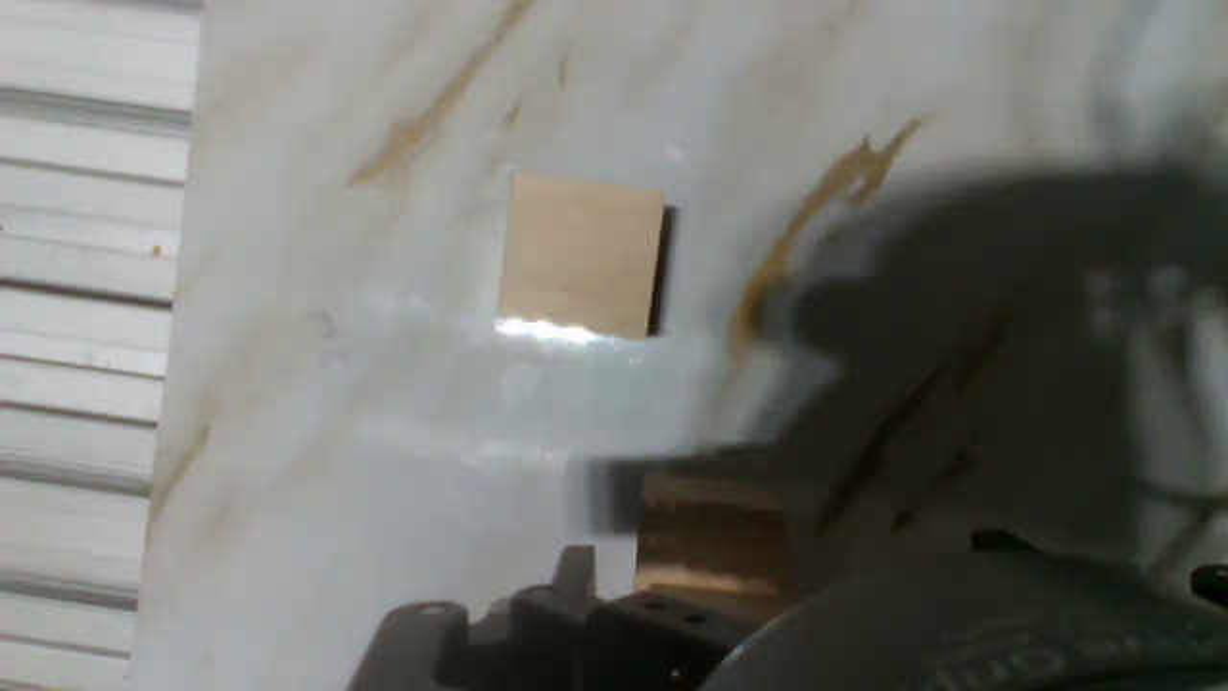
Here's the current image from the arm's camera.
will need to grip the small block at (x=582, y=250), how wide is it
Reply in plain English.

A grasp on the small block at (x=582, y=250) requires a jaw opening of about 4.9 cm.

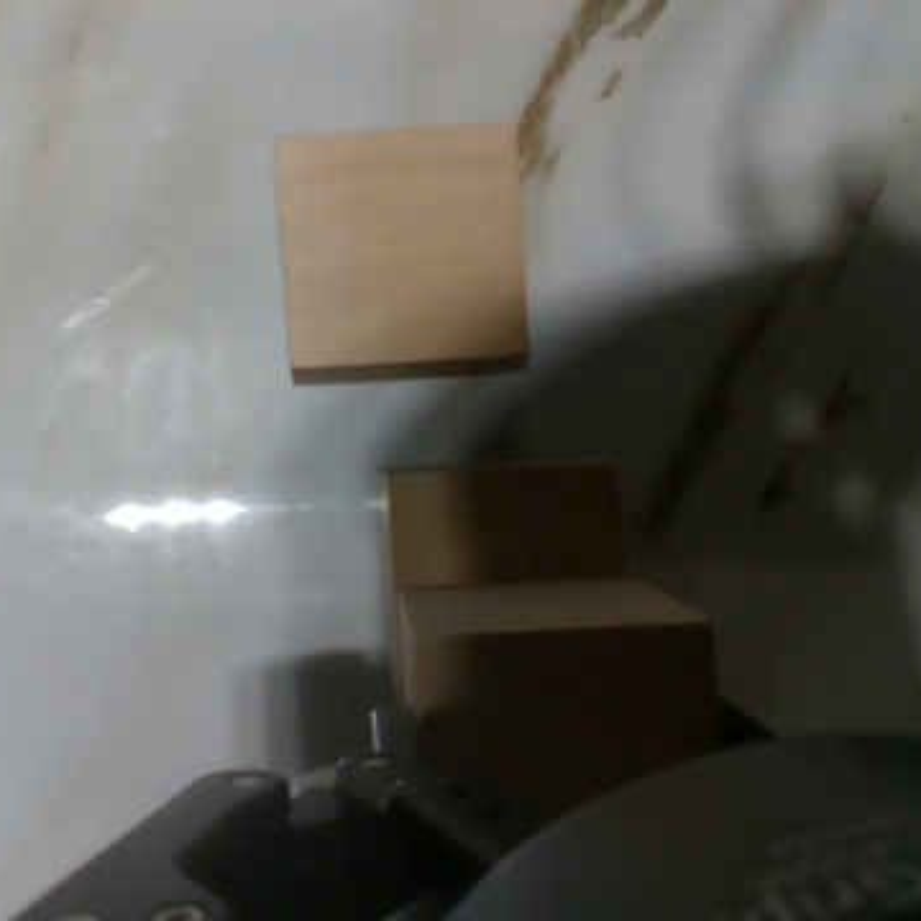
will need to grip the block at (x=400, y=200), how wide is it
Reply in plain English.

A grasp on the block at (x=400, y=200) requires a jaw opening of about 4.9 cm.

